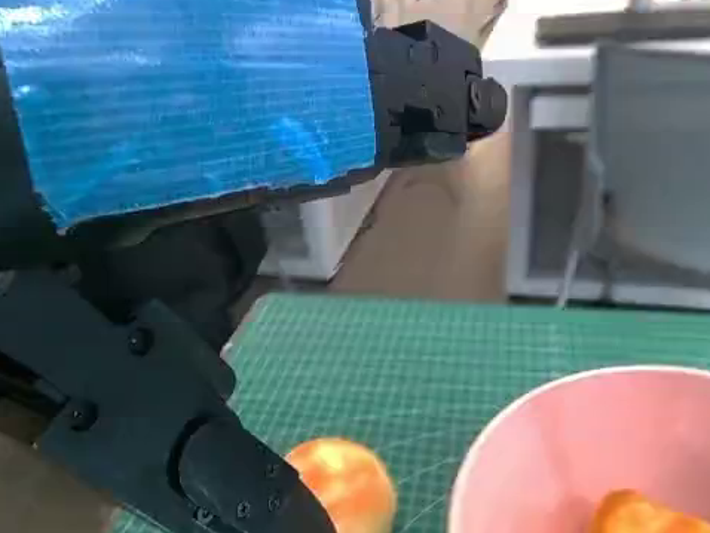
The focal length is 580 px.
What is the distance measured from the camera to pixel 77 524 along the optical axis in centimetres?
113.1

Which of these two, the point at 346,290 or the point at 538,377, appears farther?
the point at 346,290

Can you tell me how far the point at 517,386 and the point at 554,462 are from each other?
5.29 inches

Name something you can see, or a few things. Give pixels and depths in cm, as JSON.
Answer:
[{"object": "bowl", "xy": [599, 431], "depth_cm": 28.2}, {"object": "bun", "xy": [352, 492], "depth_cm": 29.8}]

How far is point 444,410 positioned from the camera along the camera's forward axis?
0.399m

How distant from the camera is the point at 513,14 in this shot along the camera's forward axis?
4.115 ft

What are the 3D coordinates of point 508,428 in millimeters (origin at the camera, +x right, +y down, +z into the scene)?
(70, 73, 261)

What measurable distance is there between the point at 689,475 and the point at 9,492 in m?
1.342

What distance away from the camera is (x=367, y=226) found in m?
1.938

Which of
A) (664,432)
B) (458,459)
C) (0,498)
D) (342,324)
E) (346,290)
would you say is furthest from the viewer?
(346,290)

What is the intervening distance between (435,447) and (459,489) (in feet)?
0.474

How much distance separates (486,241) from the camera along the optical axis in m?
1.780

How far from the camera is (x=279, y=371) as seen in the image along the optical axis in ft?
1.474

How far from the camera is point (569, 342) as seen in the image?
0.445 metres

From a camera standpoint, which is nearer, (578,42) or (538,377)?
(538,377)

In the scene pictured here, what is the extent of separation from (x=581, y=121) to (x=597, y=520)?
936mm

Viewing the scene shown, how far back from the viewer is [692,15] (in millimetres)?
996

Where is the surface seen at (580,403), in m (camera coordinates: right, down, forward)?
(0.109, 0.066, 0.276)
